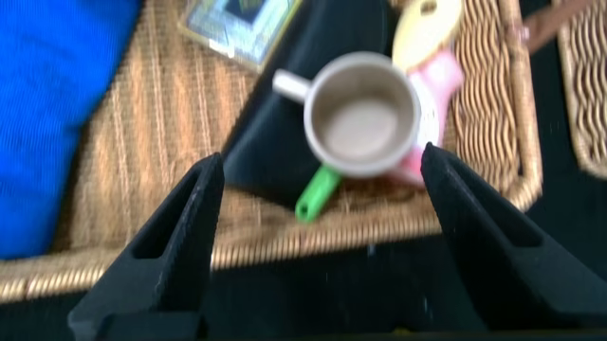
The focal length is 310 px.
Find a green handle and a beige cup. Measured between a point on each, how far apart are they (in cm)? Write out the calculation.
Green handle: at (318, 194), depth ≈ 18.4 cm
Beige cup: at (363, 114), depth ≈ 18.4 cm
Gap in the image plane ≈ 5.5 cm
Depth gap = 18.4 - 18.4 = 0.0 cm
Straight-line distance = √(gap in the image plane² + depth gap²) = √(5.5² + 0.0²) = 5.5 cm
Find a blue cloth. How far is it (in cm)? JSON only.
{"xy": [47, 104], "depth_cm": 18.3}
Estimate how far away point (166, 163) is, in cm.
20.9
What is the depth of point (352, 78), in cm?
17.4
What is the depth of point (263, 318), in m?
0.216
